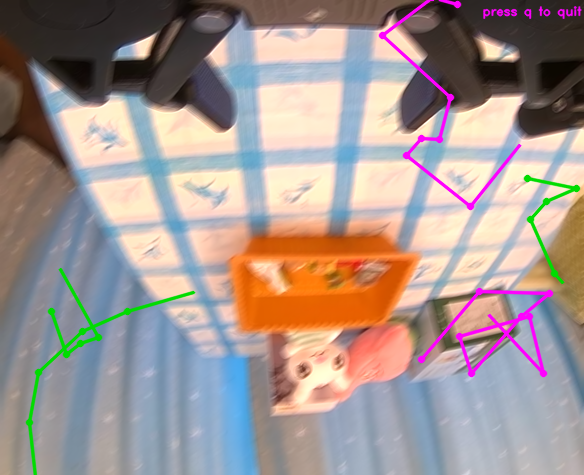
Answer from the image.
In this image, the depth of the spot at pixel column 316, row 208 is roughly 49 cm.
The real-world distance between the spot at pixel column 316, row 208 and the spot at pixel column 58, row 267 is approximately 93 cm.
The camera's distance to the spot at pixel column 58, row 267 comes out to 96 cm.
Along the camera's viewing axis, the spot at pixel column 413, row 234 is 55 cm out.
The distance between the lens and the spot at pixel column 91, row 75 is 7 cm.
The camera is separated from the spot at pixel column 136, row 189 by 44 cm.
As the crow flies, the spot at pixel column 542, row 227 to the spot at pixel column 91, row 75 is 73 cm.
